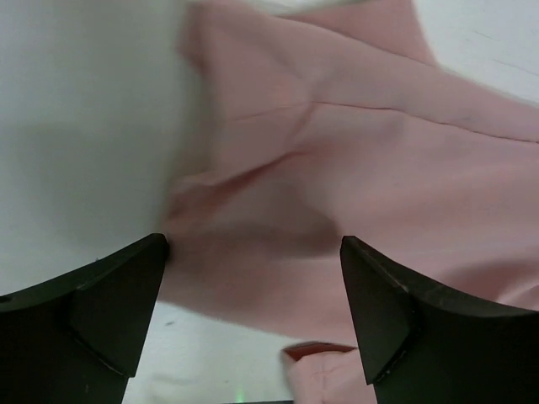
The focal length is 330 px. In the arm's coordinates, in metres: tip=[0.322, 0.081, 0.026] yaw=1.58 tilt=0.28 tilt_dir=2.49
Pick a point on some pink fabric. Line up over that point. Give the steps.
Pink fabric: pixel (347, 136)
Going straight down, the gripper lands at: (247, 225)
Gap right in the picture: about 0.042 m
Gap up in the picture: about 0.044 m
Picture right, in the arm's axes = (cos(yaw), sin(yaw)) = (cos(1.58), sin(1.58)) = (-0.009, 1.000)
Picture up, in the arm's axes = (-sin(yaw), cos(yaw)) = (-1.000, -0.009)
Move = gap right * picture right + gap up * picture up = 0.042 * (-0.009, 1.000) + 0.044 * (-1.000, -0.009) = (-0.044, 0.042) m
Goal = tip + move = (0.322, 0.081) + (-0.044, 0.042) = (0.278, 0.123) m
Distance to move = sqrt((-0.044)^2 + 0.042^2) = 0.061 m
Lined up already (within 0.02 m)? 0.061 >= 0.02, so no
